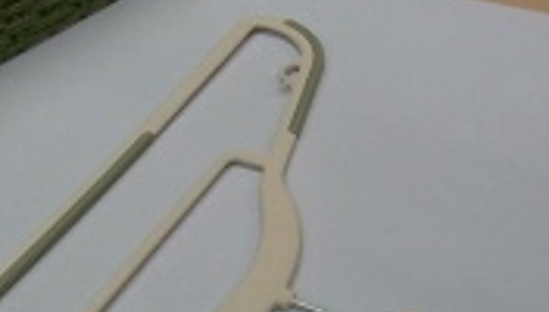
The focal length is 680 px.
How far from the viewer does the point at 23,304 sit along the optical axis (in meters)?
0.280

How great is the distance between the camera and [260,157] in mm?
343

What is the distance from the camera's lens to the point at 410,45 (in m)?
0.421

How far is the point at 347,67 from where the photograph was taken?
40.9 cm

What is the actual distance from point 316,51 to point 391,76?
0.050 m

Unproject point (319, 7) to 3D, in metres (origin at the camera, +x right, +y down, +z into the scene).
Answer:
(0.029, -0.098, 0.472)

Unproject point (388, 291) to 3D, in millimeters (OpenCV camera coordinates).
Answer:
(45, 54, 271)

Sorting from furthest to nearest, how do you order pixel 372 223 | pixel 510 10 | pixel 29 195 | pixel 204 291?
1. pixel 510 10
2. pixel 29 195
3. pixel 372 223
4. pixel 204 291

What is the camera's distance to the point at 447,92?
1.239 feet

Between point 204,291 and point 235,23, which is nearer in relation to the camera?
point 204,291

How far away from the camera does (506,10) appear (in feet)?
1.453

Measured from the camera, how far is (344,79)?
39.7cm

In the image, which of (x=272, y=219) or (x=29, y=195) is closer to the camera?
(x=272, y=219)

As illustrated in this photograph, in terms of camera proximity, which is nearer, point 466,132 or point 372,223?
point 372,223

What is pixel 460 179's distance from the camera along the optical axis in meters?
0.321

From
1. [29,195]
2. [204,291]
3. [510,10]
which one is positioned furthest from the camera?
[510,10]

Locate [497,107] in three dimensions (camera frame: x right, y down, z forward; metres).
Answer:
(0.112, -0.023, 0.363)

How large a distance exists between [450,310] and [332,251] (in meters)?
0.055

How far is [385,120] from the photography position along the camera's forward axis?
363 millimetres

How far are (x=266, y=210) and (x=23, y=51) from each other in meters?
0.247

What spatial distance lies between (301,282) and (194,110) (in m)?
0.145

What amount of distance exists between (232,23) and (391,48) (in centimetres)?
11.1

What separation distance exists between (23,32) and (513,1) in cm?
33.3
